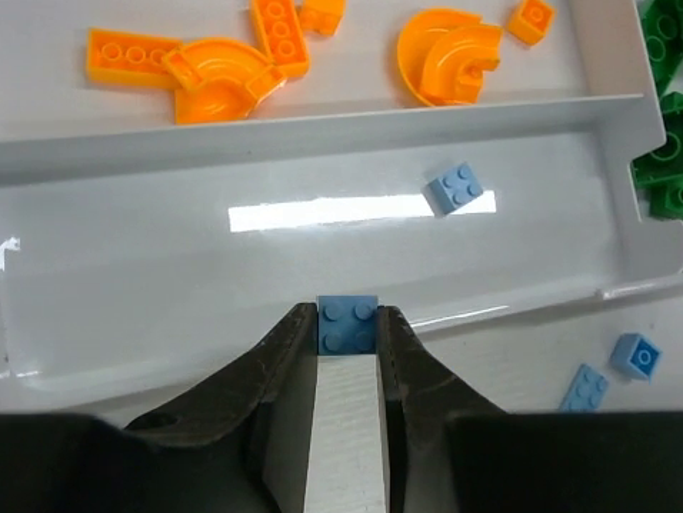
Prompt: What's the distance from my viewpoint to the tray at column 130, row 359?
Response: 0.201 m from the camera.

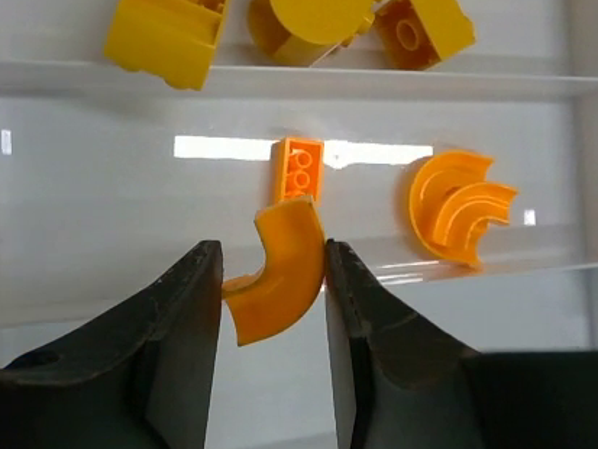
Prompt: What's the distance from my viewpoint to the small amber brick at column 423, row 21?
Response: 0.212 m from the camera.

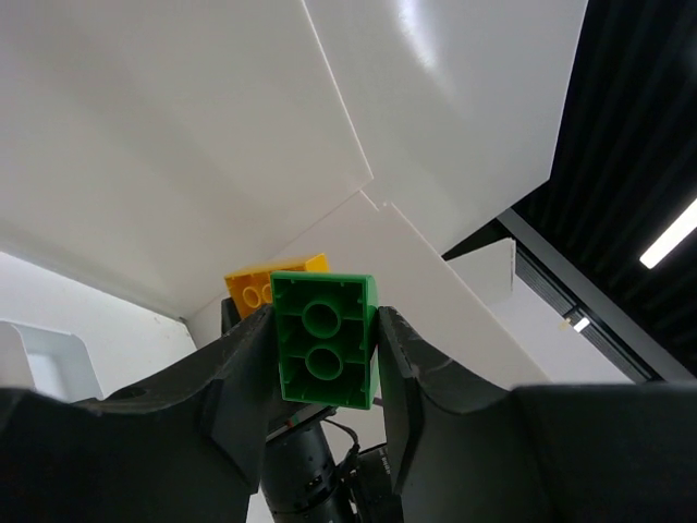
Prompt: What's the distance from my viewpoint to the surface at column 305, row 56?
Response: 0.657 m from the camera.

